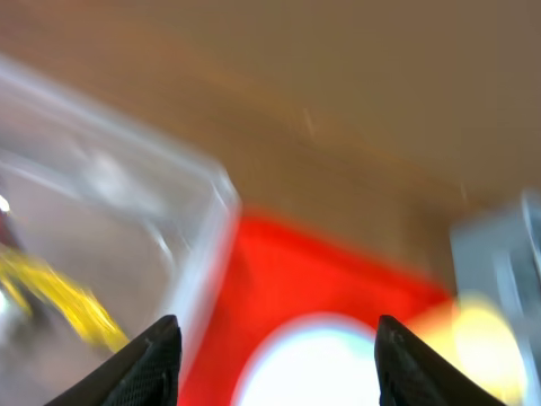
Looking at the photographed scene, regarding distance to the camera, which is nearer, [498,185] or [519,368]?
[519,368]

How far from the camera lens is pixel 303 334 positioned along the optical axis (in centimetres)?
31.7

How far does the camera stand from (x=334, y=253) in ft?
1.299

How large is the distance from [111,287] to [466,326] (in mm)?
299

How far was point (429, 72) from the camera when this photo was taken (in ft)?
1.401

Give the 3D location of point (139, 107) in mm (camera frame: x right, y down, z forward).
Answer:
(-144, -105, 405)

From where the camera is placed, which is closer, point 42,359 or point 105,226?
point 42,359

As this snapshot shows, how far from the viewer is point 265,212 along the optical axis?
394 mm

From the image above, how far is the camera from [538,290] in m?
0.365

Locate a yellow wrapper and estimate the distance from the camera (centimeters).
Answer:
(54,294), 26.4 centimeters

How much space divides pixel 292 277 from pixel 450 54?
0.306m

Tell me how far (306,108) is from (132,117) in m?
0.227

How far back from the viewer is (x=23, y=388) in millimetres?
241

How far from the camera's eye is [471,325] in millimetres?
312

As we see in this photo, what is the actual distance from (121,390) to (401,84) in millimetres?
463

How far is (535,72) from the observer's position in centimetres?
40.1

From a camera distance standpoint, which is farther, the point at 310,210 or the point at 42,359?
the point at 310,210

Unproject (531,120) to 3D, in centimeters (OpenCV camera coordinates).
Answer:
(33.1, -10.5, 44.8)
